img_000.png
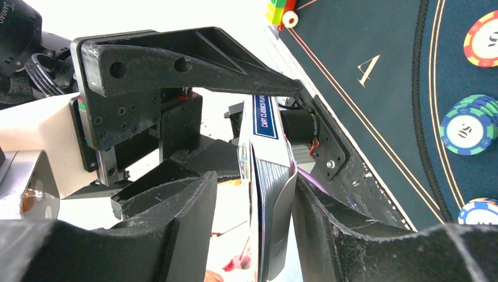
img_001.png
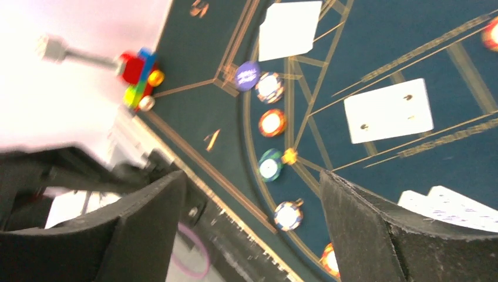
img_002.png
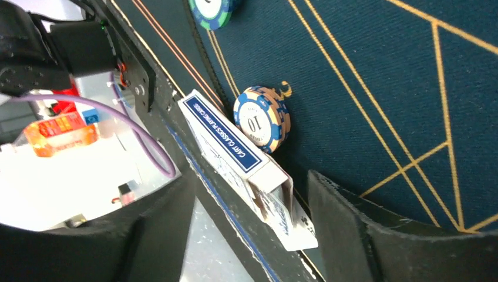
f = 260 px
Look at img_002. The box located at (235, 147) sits 2.8 cm from the gripper's fingertips.
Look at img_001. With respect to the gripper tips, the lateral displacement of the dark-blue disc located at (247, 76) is 0.8 cm left.
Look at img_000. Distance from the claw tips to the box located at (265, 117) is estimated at 4.3 cm.
